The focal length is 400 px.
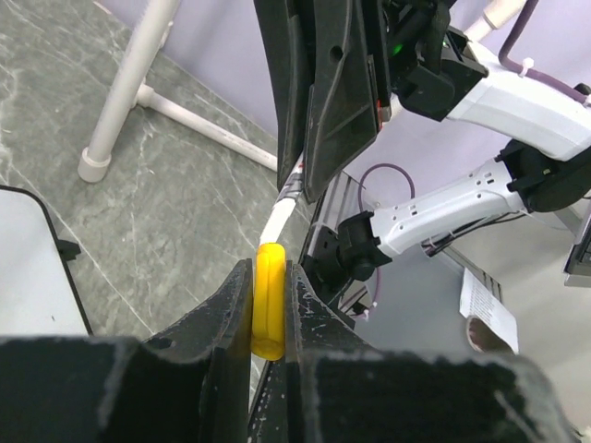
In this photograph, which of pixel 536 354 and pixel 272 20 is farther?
pixel 536 354

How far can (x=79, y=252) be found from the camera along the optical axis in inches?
18.39

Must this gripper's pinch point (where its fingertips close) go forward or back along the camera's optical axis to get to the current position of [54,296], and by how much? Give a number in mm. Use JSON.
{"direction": "forward", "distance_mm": 253}

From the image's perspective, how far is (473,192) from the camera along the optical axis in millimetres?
510

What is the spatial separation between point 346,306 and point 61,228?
45.5cm

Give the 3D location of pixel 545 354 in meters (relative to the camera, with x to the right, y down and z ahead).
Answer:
(0.792, 0.423, 1.261)

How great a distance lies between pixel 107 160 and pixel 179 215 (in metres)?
0.131

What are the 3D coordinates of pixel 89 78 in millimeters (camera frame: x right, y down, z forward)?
(-329, -227, 627)

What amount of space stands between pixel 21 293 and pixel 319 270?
434 mm

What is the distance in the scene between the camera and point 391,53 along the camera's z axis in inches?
12.64

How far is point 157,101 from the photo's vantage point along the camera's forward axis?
655 millimetres

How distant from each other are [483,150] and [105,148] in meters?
0.684

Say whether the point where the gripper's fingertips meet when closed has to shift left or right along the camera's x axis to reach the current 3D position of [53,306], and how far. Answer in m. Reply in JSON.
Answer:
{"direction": "left", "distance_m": 0.236}

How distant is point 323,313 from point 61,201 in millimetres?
509

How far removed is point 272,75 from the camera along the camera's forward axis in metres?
0.235

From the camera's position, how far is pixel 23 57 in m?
0.575

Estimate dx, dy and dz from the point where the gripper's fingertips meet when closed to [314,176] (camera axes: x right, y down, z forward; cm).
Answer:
(1.8, -4.3, 6.7)

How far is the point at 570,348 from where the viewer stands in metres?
1.217

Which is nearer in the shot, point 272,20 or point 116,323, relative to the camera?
point 272,20

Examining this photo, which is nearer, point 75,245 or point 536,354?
point 75,245

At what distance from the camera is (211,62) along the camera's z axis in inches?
31.38

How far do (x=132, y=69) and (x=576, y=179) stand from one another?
0.492 metres

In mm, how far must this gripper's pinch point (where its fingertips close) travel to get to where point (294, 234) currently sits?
569

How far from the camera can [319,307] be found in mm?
100

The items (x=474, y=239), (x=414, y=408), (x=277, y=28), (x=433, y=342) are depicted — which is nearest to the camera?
(x=414, y=408)

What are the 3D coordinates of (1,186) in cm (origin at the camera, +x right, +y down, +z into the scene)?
(-31.2, -3.7, 41.4)

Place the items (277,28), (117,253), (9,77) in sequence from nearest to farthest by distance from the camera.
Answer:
1. (277,28)
2. (117,253)
3. (9,77)
